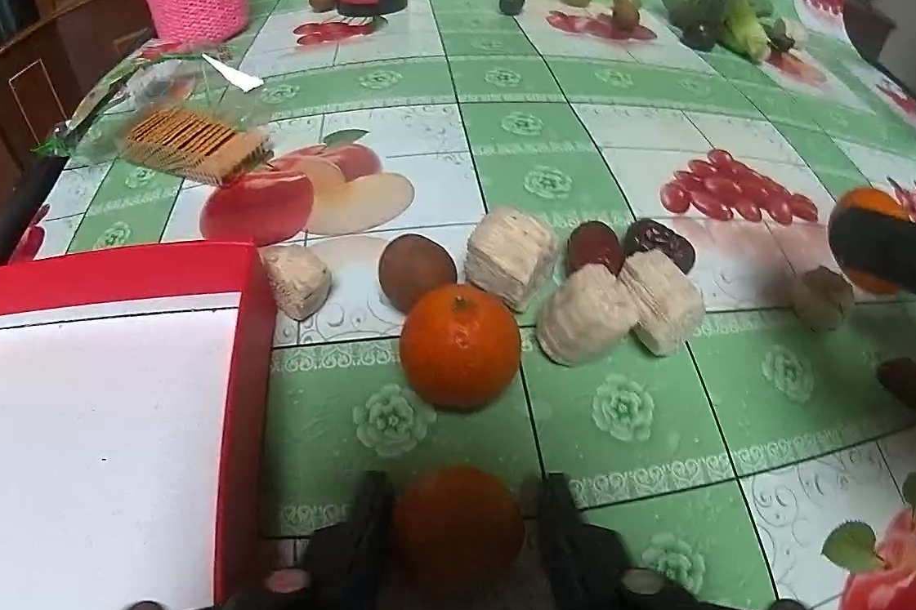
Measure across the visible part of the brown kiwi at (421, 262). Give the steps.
Actual size ≈ 2.3 cm
Edge pixels: (381, 290), (444, 248)
Size in pixels = √((444 - 381)² + (290 - 248)²) = 76 px
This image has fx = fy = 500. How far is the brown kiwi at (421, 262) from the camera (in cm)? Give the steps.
Depth = focal length × actual size / size in pixels = 500 × 2.3 / 76 = 15.1 cm
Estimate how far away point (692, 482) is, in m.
0.129
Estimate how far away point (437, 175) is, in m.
0.198
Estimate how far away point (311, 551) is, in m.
0.091
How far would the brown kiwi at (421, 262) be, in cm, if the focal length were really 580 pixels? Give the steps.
Depth = focal length × actual size / size in pixels = 580 × 2.3 / 76 = 17.6 cm
